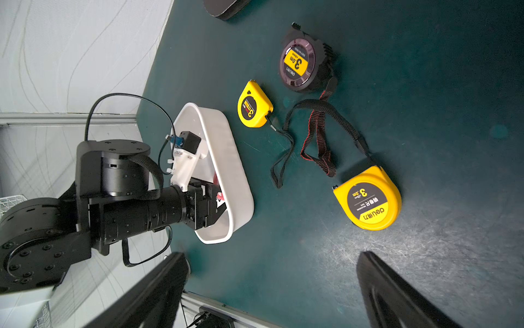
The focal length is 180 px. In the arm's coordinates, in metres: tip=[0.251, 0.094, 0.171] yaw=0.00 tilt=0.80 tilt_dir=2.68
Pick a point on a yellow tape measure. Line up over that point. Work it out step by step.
Yellow tape measure: at (368, 196)
Where the gripper would land: (356, 198)
Gap right in the picture ≈ 0.011 m
Gap up in the picture ≈ 0.004 m
Picture right, in the arm's axes = (cos(yaw), sin(yaw)) = (cos(0.00), sin(0.00)) = (1.000, 0.000)
Picture up, in the arm's axes = (-sin(yaw), cos(yaw)) = (0.000, 1.000)
Move = gap right · picture right + gap up · picture up = 0.011 · (1.000, 0.000) + 0.004 · (0.000, 1.000) = (0.011, 0.004) m
Goal = tip + move = (0.251, 0.094) + (0.011, 0.004) = (0.262, 0.098) m
Length of the move = √(0.011² + 0.004²) = 0.012 m
Lined up before moving (within 0.02 m)? 0.012 < 0.02, so yes
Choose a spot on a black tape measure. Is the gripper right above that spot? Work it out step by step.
Black tape measure: at (306, 57)
Where the gripper would land: (356, 198)
Gap right in the picture ≈ -0.057 m
Gap up in the picture ≈ 0.141 m
Picture right, in the arm's axes = (cos(yaw), sin(yaw)) = (cos(0.00), sin(0.00)) = (1.000, 0.000)
Picture up, in the arm's axes = (-sin(yaw), cos(yaw)) = (0.000, 1.000)
Move = gap right · picture right + gap up · picture up = -0.057 · (1.000, 0.000) + 0.141 · (0.000, 1.000) = (-0.057, 0.141) m
Goal = tip + move = (0.251, 0.094) + (-0.057, 0.141) = (0.194, 0.235) m
Length of the move = √((-0.057)² + 0.141²) = 0.152 m
Lined up (within 0.02 m)? 0.152 ≥ 0.02, so no
